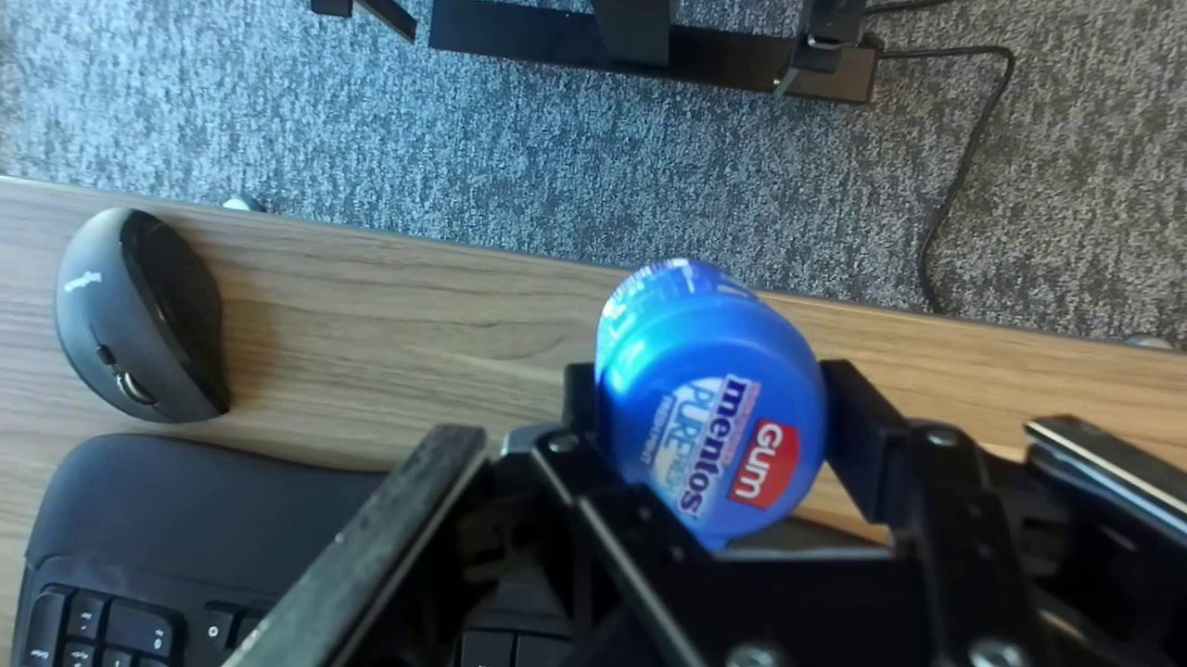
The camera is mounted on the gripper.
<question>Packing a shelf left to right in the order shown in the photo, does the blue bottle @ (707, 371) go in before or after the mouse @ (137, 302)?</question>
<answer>After.</answer>
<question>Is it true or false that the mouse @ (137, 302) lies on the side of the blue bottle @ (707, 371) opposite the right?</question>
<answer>True.</answer>
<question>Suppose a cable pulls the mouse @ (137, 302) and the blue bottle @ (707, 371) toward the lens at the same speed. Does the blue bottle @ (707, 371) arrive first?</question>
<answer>Yes.</answer>
